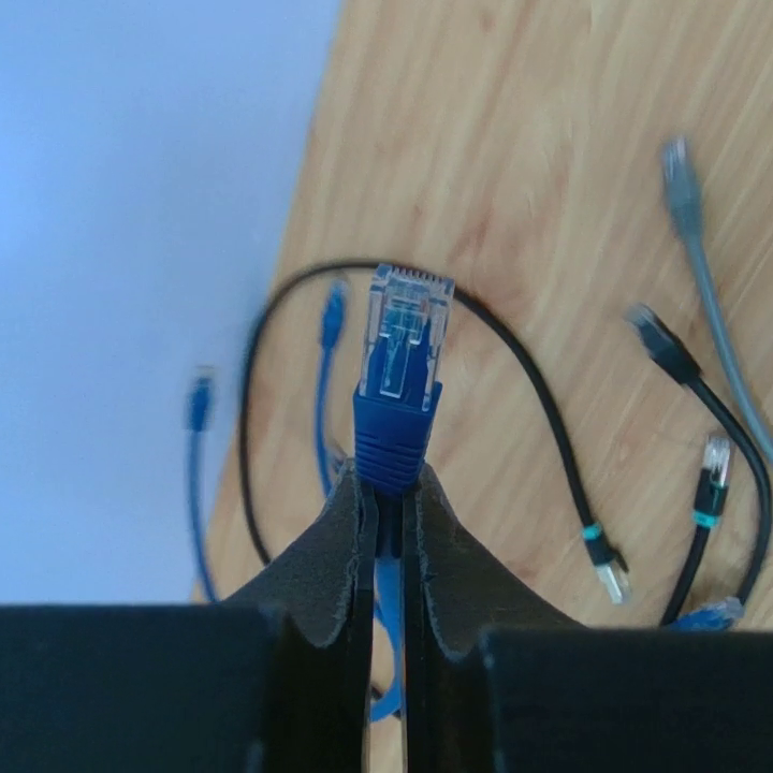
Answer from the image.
Give me the fingertip distance to the blue plug at x=399, y=362. Measure in mm. A rough figure will do.
46 millimetres

